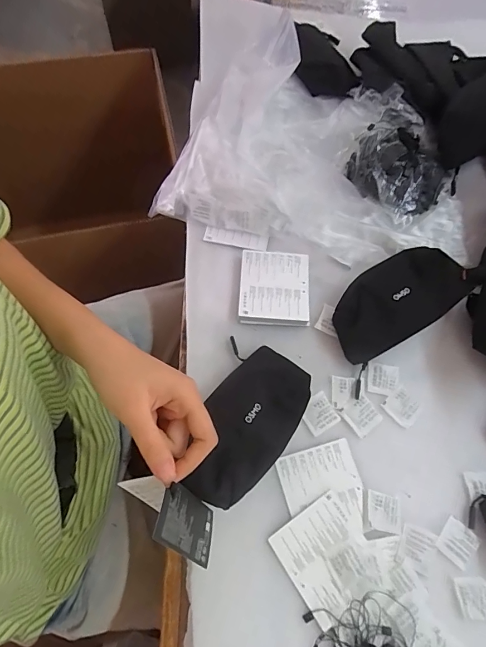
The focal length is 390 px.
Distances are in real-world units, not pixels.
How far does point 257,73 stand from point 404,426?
561mm

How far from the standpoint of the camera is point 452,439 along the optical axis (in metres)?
0.470

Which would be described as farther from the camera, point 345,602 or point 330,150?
point 330,150

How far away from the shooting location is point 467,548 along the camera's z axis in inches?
16.76

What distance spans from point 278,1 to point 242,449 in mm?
846

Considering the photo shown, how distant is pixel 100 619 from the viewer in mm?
460

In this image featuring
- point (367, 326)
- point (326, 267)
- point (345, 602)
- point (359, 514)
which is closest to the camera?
point (345, 602)

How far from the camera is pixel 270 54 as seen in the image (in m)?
0.606

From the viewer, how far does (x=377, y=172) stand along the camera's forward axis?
56.1 cm

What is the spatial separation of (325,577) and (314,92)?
69.7 centimetres

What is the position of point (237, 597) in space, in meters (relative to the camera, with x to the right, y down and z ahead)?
(-0.005, 0.278, 0.395)

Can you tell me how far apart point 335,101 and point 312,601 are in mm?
700

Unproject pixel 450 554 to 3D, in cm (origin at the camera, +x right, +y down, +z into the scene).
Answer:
(22.2, 24.9, 42.3)

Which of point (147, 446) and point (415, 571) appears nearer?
point (147, 446)

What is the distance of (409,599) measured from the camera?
1.312 ft

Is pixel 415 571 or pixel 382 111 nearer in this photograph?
pixel 415 571

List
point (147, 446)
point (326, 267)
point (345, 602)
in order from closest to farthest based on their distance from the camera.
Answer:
point (147, 446), point (345, 602), point (326, 267)

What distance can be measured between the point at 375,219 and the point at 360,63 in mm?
298

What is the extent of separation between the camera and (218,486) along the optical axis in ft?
1.175

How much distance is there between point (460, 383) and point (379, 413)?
0.374ft

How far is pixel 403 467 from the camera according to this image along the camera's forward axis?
456mm

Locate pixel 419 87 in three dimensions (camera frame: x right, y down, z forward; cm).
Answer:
(27.6, -37.0, 62.6)

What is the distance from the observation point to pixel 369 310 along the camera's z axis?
0.488m
